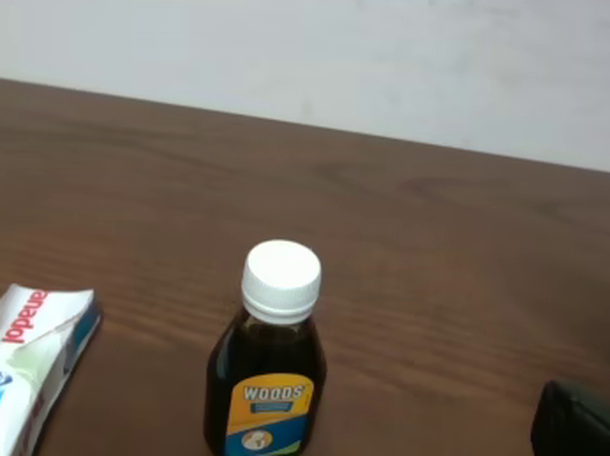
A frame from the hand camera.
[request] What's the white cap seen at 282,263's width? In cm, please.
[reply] 3.0 cm.
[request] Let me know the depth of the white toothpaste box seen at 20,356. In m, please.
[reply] 0.273 m.
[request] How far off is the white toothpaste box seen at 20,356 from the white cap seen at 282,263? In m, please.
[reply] 0.142 m.
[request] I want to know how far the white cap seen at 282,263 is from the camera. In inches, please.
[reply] 8.7 in.
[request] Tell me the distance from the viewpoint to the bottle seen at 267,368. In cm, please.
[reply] 23.2 cm.
